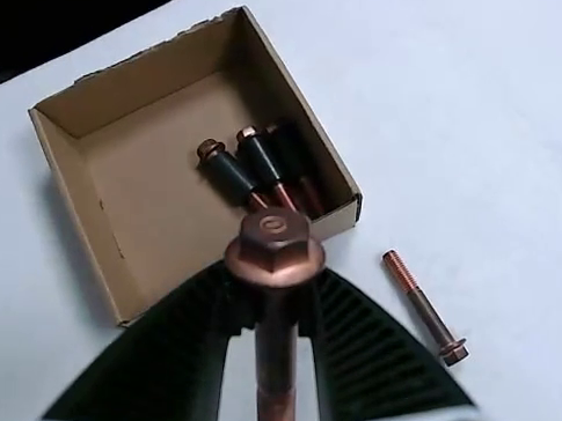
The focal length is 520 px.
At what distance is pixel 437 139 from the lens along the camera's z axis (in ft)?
1.158

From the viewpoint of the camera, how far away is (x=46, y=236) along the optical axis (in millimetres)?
359

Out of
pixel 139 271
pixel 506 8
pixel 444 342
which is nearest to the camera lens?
pixel 444 342

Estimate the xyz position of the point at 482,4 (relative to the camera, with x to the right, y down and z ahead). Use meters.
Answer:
(0.151, -0.155, 0.385)

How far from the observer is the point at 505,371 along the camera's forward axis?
29.9 cm

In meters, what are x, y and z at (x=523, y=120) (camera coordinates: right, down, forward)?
(0.165, -0.061, 0.350)

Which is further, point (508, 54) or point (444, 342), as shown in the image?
point (508, 54)

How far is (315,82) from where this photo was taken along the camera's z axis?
1.240 feet

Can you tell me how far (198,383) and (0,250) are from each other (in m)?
0.319

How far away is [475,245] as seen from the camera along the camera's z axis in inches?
12.83

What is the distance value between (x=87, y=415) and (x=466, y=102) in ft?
1.107

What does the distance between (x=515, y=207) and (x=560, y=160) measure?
0.046m

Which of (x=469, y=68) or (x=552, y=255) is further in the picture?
(x=469, y=68)

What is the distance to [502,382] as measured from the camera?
0.298 m

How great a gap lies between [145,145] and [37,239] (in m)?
0.095

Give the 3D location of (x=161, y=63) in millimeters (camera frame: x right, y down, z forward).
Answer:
(-80, -99, 351)

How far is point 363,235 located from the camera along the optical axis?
0.336 metres

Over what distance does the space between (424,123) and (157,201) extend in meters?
0.191

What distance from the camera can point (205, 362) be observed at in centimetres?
9.6

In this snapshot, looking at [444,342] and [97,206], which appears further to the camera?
[97,206]

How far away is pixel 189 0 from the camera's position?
0.414 meters

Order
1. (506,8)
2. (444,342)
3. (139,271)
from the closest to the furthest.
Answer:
(444,342) < (139,271) < (506,8)
